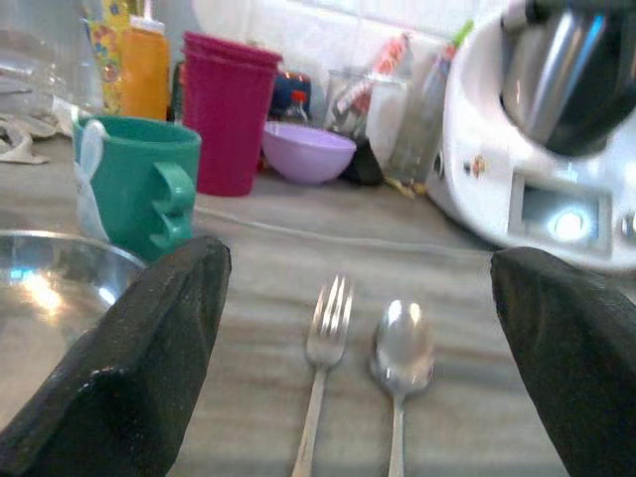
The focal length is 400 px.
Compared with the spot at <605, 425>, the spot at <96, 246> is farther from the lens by eighteen centimetres.
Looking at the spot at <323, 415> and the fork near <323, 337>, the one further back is the fork near <323, 337>.
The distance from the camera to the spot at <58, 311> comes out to twenty-two centimetres.
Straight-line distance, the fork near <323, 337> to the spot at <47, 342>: fifteen centimetres.
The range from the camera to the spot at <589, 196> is forty-eight centimetres.
